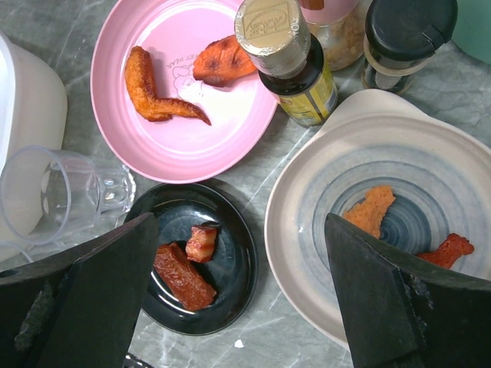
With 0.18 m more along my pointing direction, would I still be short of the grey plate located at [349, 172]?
No.
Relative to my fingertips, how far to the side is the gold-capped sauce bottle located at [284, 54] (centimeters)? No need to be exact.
2 to the right
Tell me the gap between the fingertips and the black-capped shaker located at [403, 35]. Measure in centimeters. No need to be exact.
12
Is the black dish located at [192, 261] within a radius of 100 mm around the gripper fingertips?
No.
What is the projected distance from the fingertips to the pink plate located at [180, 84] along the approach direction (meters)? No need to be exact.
0.18
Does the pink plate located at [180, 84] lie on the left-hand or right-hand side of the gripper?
left
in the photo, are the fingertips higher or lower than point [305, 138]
Lower.
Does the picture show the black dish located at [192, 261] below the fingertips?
Yes.
